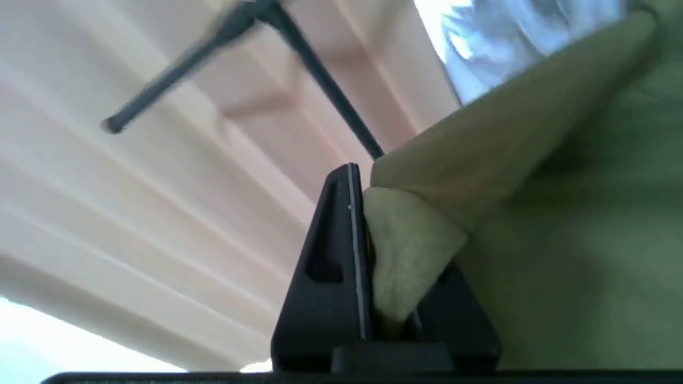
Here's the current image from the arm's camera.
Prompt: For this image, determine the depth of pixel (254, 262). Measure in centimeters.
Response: The camera is 102.9 centimeters from pixel (254, 262).

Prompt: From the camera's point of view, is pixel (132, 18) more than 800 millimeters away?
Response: no

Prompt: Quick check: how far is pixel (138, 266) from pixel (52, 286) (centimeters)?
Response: Estimated: 23.0 centimeters.

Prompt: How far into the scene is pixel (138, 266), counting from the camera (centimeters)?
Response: I'd estimate 99.6 centimeters.

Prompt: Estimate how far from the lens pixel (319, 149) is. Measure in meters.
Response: About 0.771 meters from the camera.

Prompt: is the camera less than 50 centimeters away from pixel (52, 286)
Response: no

